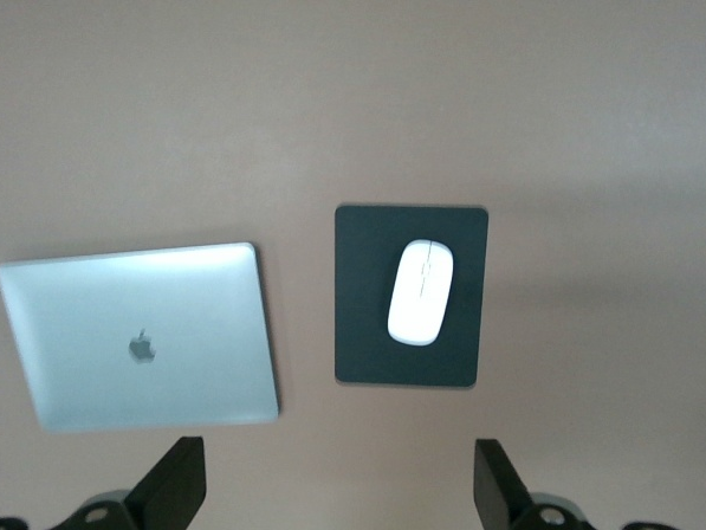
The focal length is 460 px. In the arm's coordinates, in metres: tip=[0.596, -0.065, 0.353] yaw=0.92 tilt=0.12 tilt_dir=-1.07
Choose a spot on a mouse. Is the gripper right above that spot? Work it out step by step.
Mouse: at (426, 266)
Going straight down, the gripper lands at: (374, 281)
Offset right in the image ≈ 0.055 m
Offset up in the image ≈ 0.019 m
Image right, in the arm's axes = (cos(yaw), sin(yaw)) = (cos(0.92), sin(0.92)) = (0.606, 0.796)
Image up, in the arm's axes = (-sin(yaw), cos(yaw)) = (-0.796, 0.606)
Move = offset right * image right + offset up * image up = 0.055 * (0.606, 0.796) + 0.019 * (-0.796, 0.606) = (0.018, 0.055) m
Target = tip + move = (0.596, -0.065) + (0.018, 0.055) = (0.614, -0.010) m
Distance to move = sqrt(0.018^2 + 0.055^2) = 0.058 m
Lined up (within 0.02 m)? 0.058 >= 0.02, so no
